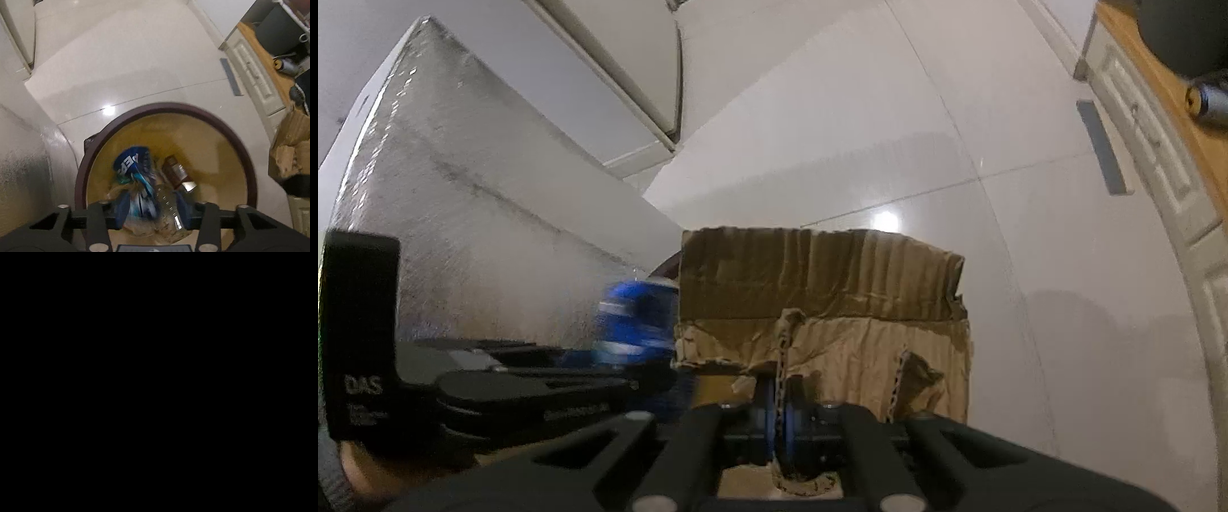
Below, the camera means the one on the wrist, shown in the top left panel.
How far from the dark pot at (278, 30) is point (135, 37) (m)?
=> 0.753 meters
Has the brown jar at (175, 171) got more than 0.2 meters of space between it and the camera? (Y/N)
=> Y
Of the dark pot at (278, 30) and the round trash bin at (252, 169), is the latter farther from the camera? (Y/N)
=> N
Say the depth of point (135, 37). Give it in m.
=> 0.947 meters
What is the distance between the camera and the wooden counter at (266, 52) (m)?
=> 0.788 meters
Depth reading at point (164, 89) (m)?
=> 0.873 meters
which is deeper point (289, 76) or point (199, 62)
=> Point (199, 62)
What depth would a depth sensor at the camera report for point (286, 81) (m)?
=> 0.746 meters
